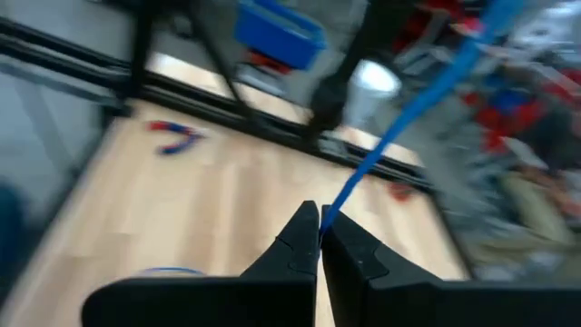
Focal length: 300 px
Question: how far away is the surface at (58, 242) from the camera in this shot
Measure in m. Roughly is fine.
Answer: 0.32 m

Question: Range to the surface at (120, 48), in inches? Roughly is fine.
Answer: 70 in

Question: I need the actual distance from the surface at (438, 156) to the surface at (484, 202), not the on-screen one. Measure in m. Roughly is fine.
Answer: 1.03 m

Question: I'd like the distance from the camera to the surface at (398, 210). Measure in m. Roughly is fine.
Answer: 0.67 m

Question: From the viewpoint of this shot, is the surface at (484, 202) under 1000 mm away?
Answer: No

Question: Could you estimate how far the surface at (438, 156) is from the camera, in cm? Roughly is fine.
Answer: 298 cm

